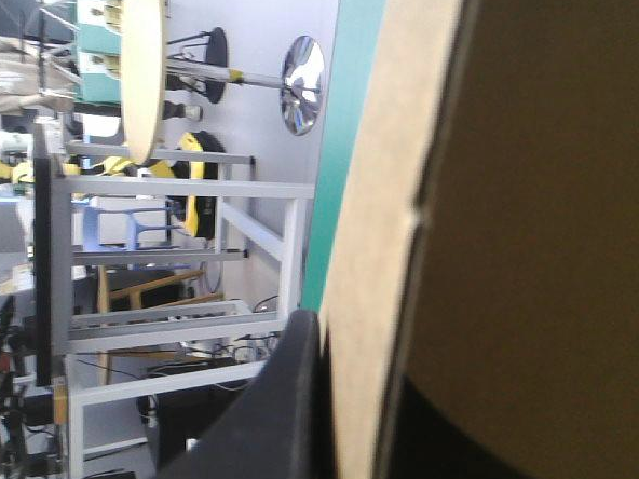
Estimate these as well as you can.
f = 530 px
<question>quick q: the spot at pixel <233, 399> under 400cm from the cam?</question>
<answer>Yes</answer>
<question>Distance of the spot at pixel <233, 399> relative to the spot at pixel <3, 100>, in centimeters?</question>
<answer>Approx. 210cm</answer>
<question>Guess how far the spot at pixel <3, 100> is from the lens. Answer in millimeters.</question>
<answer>Approx. 2959mm</answer>
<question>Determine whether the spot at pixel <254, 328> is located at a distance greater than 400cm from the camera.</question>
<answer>No</answer>
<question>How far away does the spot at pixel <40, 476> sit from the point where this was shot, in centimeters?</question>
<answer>Approx. 203cm</answer>
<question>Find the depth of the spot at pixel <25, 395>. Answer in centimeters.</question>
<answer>Approx. 191cm</answer>
